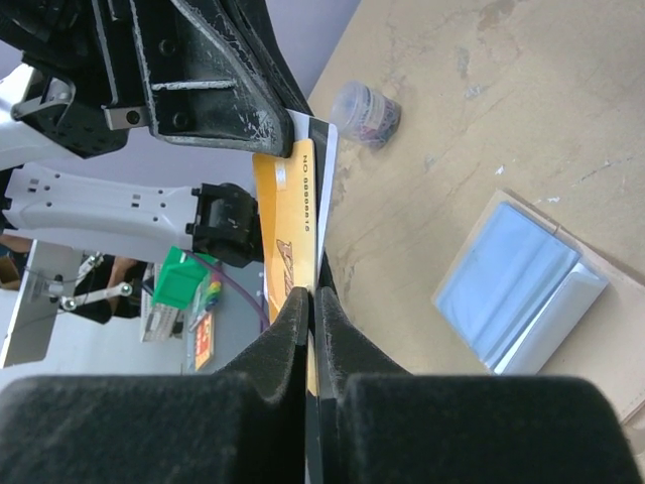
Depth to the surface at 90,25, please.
25.4 cm
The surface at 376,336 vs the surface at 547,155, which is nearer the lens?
the surface at 547,155
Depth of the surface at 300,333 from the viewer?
10.0 cm
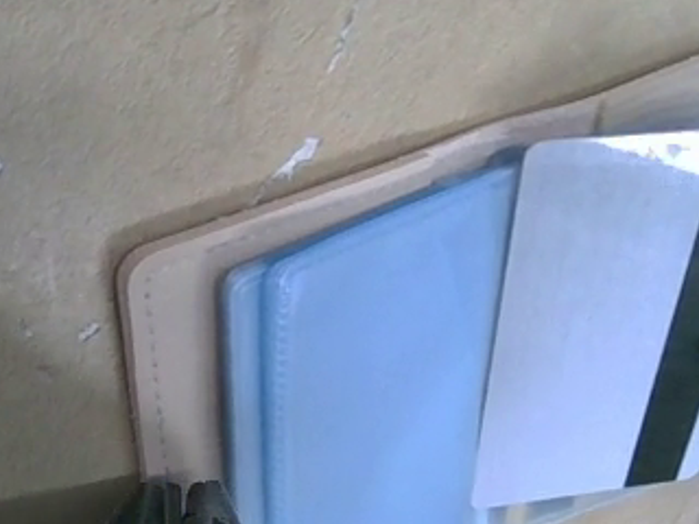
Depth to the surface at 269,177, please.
14.2 cm
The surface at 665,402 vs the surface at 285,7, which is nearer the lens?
the surface at 285,7
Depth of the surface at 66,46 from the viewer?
11.3 cm
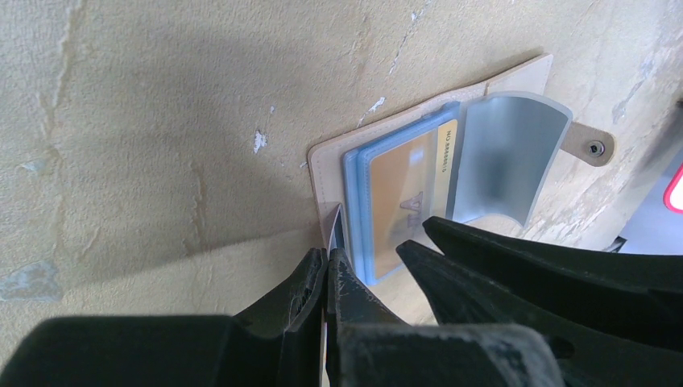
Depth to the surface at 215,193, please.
12.8 cm
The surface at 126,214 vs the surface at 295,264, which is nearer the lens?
the surface at 126,214
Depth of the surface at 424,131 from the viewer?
16.1 cm
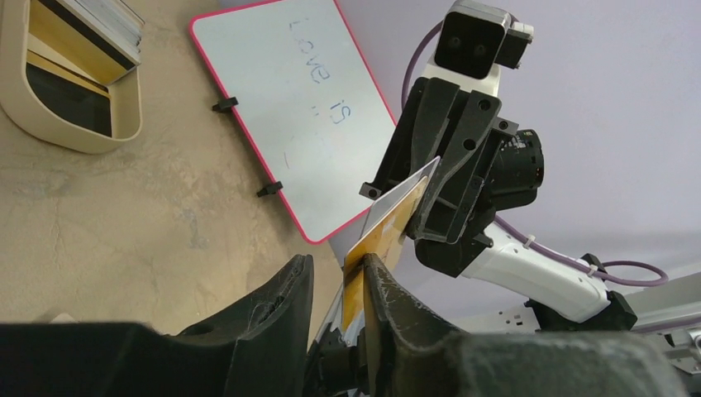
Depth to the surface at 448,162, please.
20.6 cm
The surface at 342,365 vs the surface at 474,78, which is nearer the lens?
the surface at 474,78
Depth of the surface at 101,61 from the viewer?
36.0 cm
